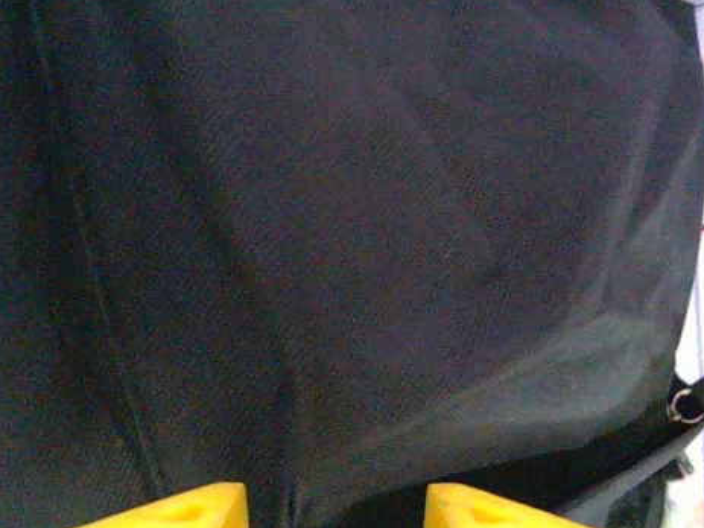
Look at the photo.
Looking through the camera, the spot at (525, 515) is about 7.9 cm away.
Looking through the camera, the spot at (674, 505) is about 52.7 cm away.
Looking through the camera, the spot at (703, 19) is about 62.9 cm away.
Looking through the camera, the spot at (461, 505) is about 8.0 cm away.
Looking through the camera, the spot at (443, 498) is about 8.6 cm away.
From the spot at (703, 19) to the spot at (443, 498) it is 70.3 cm.
